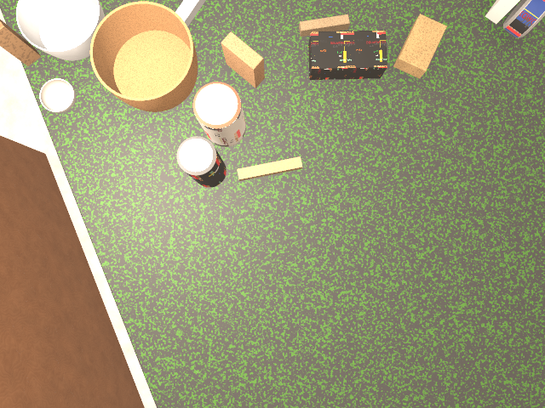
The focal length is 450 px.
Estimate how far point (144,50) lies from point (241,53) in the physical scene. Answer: About 18.4 cm
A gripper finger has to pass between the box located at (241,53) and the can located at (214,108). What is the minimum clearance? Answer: About 4.8 cm
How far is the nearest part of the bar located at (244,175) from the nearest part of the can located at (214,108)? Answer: About 4.1 cm
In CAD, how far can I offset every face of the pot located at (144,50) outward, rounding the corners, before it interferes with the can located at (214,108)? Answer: About 4.2 cm
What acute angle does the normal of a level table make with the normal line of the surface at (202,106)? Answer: About 0°
